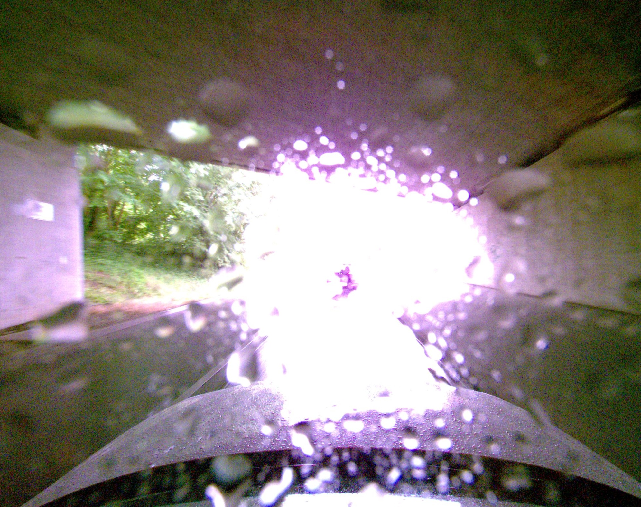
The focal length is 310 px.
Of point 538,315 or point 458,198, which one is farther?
point 458,198

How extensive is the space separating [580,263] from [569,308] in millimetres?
1460

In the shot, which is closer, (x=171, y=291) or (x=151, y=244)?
(x=171, y=291)

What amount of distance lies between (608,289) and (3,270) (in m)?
14.0

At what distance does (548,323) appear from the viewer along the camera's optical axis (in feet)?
19.3

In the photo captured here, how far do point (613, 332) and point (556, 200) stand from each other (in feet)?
16.7

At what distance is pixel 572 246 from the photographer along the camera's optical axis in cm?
822

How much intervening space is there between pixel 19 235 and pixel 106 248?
7885 mm

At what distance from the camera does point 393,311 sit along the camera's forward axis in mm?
8449

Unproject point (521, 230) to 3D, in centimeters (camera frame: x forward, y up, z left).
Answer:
(1055, 80, -701)

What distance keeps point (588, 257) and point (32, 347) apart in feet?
39.6

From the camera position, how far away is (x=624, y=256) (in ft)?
21.9

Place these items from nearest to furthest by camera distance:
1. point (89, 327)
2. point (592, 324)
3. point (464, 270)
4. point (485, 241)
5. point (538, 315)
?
point (592, 324) < point (538, 315) < point (89, 327) < point (485, 241) < point (464, 270)

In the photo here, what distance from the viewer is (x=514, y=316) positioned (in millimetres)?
6784

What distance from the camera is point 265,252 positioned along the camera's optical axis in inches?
853

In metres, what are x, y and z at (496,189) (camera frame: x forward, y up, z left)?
(12.19, 2.52, -7.04)

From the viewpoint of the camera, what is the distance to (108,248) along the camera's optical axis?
15.3m

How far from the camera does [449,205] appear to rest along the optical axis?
1726 centimetres

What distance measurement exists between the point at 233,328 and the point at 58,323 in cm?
445

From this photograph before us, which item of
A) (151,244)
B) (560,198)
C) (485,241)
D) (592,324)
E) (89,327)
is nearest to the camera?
(592,324)

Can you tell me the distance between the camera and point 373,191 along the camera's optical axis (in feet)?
53.7

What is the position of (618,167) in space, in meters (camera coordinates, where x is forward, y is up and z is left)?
(6.75, 1.91, -6.73)

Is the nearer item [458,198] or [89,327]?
[89,327]
